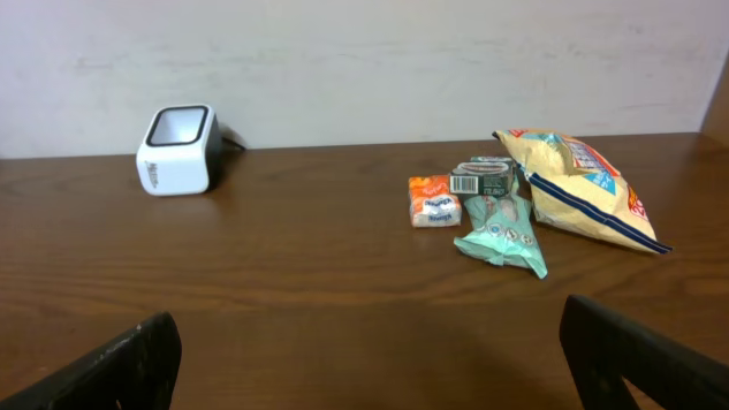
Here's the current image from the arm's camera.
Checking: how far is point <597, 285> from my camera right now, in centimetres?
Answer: 33.4 centimetres
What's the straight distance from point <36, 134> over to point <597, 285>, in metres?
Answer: 0.798 metres
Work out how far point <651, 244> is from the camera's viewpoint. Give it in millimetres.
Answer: 350 millimetres
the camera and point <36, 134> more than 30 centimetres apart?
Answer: yes
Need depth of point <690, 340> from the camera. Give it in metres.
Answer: 0.282 metres
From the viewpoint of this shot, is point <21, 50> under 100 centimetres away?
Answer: yes
